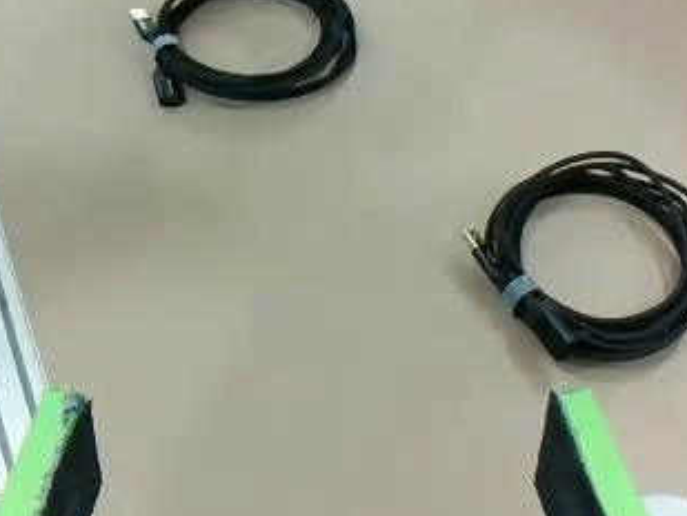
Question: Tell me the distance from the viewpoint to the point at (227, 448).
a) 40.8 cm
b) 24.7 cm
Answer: a

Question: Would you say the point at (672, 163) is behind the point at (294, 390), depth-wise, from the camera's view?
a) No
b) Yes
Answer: b

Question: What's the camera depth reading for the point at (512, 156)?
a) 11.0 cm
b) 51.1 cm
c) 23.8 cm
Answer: b

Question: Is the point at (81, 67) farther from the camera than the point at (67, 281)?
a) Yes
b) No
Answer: a

